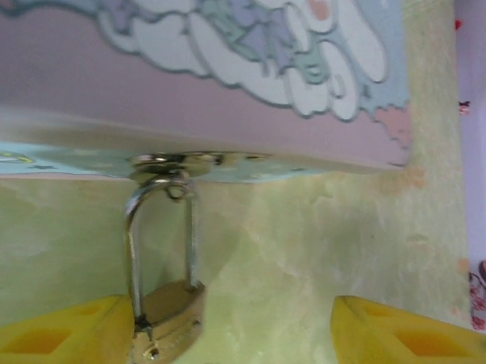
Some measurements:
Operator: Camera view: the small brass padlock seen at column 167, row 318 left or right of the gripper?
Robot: Left.
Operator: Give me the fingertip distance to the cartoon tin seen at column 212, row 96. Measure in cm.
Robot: Roughly 6.2 centimeters.
